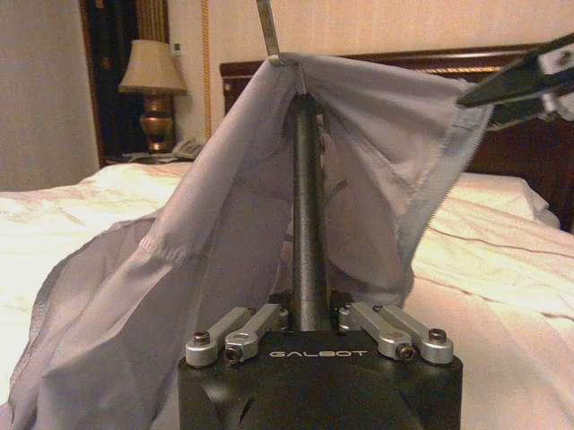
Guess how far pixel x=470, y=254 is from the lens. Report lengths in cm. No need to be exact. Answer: 76 cm.
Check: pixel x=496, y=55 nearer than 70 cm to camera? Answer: no
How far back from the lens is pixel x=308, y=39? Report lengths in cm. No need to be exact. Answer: Somewhere near 196 cm.
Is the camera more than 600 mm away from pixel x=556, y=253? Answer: yes
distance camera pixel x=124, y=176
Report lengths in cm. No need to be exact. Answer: The camera is 148 cm from pixel x=124, y=176.
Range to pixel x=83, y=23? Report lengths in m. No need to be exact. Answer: Maybe 3.11 m.
